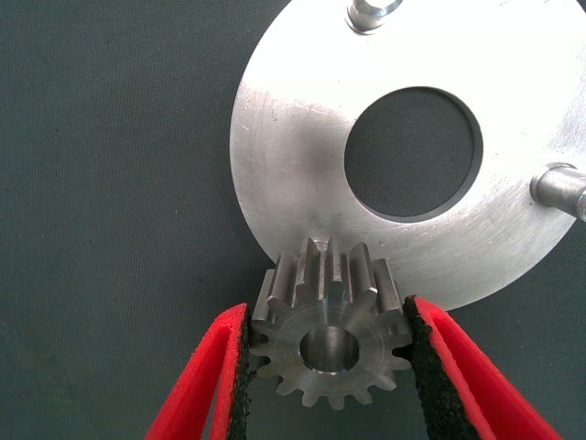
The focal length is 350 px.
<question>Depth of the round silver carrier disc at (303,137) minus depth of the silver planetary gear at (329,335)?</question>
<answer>Looks like 0.033 metres.</answer>
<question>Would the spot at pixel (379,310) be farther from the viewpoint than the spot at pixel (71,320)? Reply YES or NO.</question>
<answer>NO</answer>
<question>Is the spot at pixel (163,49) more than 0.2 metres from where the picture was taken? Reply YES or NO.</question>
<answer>NO</answer>
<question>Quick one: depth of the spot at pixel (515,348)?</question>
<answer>That's 0.160 metres.</answer>
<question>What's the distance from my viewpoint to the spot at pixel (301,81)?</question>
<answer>Approximately 0.123 metres.</answer>
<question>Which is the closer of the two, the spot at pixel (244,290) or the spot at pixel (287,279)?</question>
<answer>The spot at pixel (287,279) is the nearer one.</answer>
